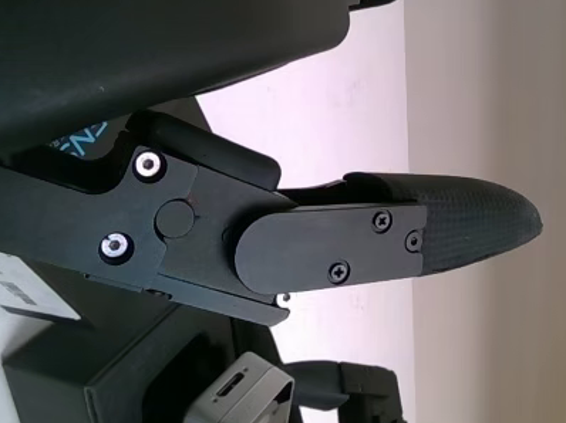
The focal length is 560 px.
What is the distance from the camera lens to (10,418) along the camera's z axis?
164 mm

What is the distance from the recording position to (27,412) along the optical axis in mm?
160

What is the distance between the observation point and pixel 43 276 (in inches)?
5.23

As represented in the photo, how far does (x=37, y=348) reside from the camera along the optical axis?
0.160m
